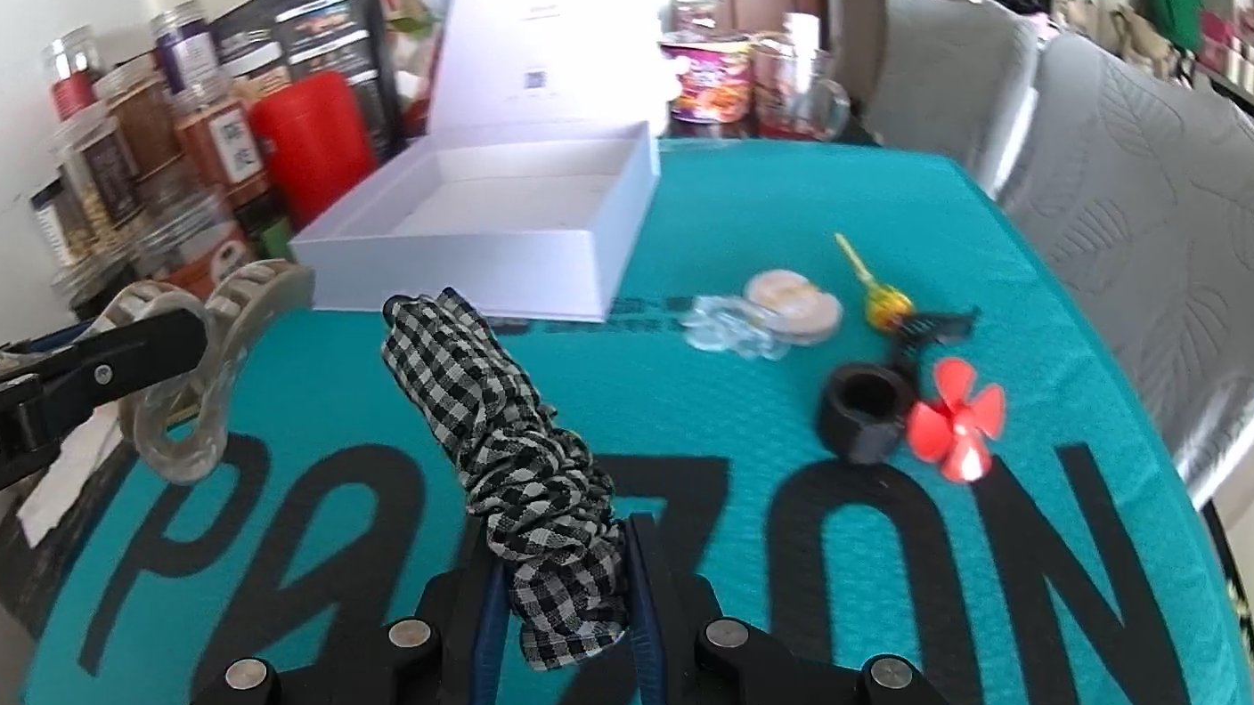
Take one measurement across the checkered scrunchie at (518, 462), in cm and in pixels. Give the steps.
Actual size ~ 2.6 cm
Edges: (464, 490), (579, 436)
Size in pixels = sqrt((579 - 464)**2 + (490 - 436)**2) = 127 px
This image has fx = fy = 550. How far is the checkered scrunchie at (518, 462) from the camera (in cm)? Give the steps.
Depth = focal length * actual size / size in pixels = 550 * 2.6 / 127 = 11.3 cm
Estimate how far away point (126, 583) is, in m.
0.205
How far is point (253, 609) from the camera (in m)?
0.194
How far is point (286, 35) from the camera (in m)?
0.433
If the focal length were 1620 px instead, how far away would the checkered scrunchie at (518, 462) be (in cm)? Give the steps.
Depth = focal length * actual size / size in pixels = 1620 * 2.6 / 127 = 33.2 cm
